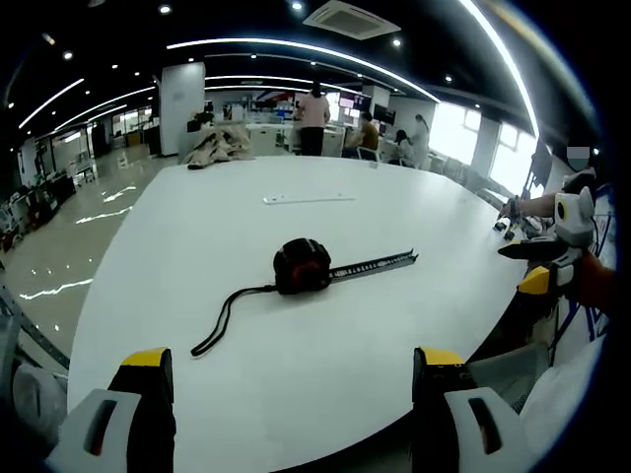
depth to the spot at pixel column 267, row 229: 48.3 centimetres
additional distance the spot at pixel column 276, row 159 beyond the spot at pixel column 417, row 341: 75.6 centimetres
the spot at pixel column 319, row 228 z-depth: 50.9 centimetres
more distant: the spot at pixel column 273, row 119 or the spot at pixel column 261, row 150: the spot at pixel column 273, row 119
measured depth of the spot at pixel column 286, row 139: 306.7 centimetres
